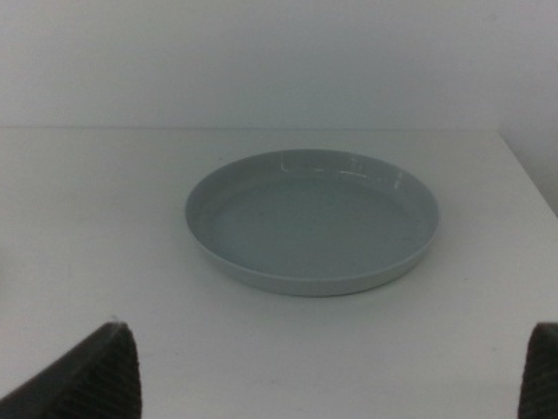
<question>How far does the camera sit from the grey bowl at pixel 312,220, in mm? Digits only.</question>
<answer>481</answer>
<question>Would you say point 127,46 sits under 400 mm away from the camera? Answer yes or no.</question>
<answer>No.</answer>
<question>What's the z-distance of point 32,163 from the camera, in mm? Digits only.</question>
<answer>564</answer>
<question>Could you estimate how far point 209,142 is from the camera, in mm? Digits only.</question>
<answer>615</answer>
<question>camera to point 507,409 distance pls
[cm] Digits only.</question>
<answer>33.3</answer>
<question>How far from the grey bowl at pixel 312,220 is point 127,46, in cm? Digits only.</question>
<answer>26.9</answer>
